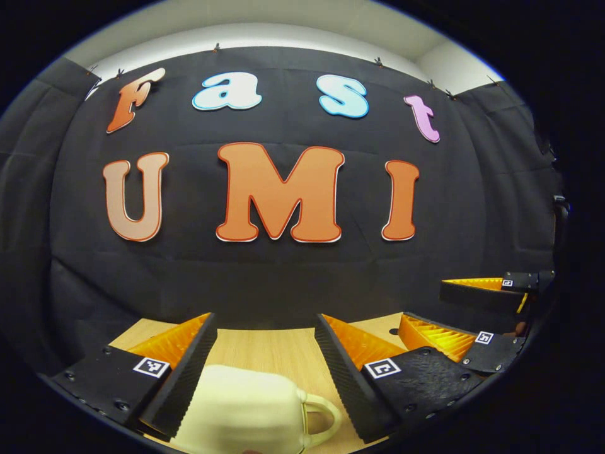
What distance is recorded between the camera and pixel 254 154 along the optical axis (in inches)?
21.56

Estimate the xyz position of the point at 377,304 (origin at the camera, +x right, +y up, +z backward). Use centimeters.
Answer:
(31.7, -34.8, -73.1)

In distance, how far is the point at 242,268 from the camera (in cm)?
60.6

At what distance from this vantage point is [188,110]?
0.497 meters

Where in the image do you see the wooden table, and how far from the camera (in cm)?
[268, 350], 56.2 cm

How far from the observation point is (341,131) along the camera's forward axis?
0.595m

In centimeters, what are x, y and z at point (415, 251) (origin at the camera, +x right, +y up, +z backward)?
(46.3, -10.6, -72.2)

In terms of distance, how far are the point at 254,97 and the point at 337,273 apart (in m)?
0.728

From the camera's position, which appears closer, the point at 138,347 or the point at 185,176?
the point at 138,347

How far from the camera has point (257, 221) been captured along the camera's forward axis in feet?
1.912

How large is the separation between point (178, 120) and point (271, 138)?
0.340m

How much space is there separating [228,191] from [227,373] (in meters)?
0.625

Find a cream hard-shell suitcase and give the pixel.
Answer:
(242, 410)

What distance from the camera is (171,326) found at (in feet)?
1.928

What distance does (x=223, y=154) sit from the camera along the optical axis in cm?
53.6

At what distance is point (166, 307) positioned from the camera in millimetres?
590

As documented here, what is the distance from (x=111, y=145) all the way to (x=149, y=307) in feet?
2.567

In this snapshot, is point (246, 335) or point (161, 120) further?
point (246, 335)

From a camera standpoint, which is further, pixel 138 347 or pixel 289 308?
pixel 289 308
